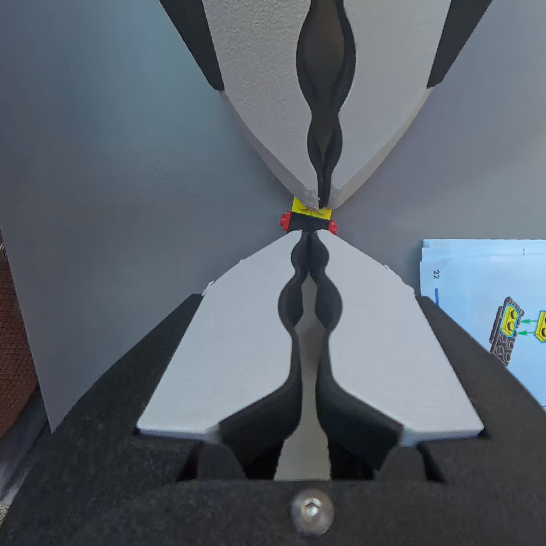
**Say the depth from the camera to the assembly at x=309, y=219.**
14.2 cm

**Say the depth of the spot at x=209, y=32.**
9.0 cm

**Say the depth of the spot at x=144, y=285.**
16.3 cm

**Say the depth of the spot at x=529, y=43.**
13.6 cm

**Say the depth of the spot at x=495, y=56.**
13.8 cm

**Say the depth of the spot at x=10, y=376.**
24.0 cm

